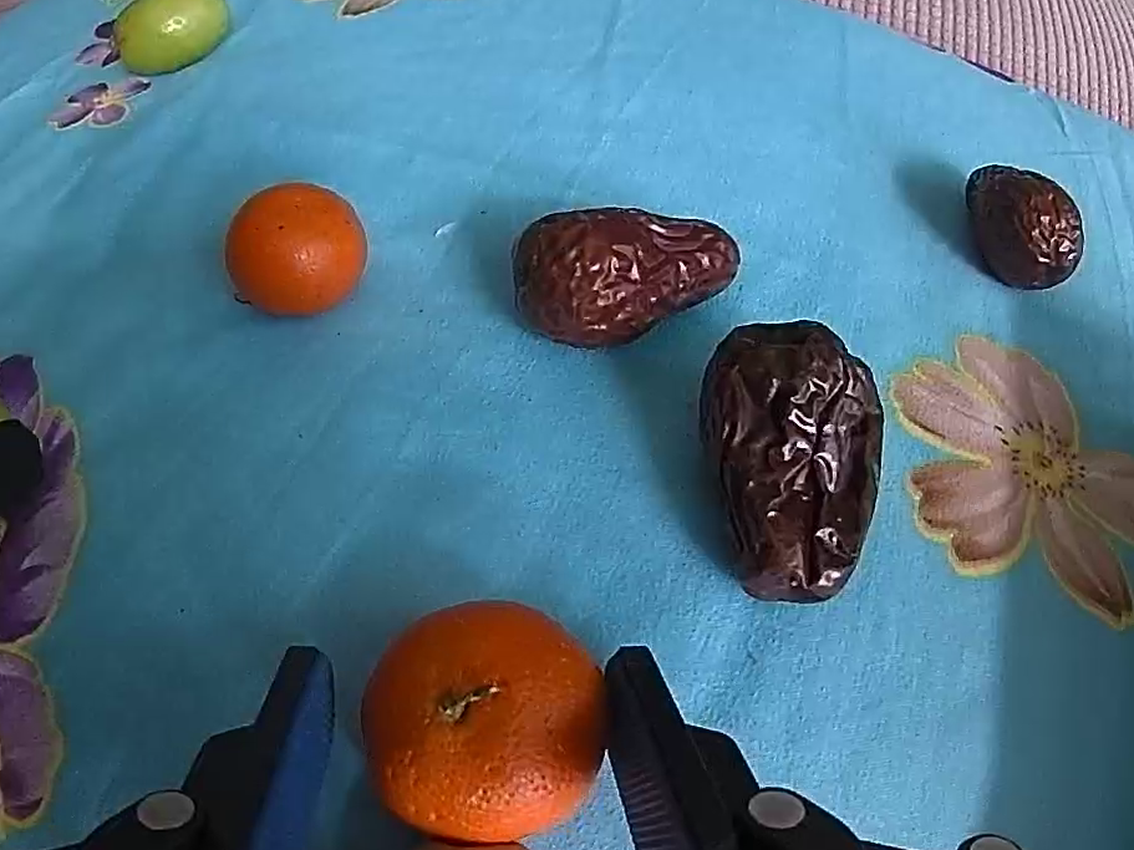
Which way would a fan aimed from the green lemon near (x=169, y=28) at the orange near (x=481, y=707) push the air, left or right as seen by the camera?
right

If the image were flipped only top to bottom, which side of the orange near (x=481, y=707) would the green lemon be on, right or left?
left

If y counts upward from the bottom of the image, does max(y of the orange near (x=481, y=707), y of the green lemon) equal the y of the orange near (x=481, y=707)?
no

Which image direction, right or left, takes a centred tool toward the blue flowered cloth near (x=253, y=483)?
left

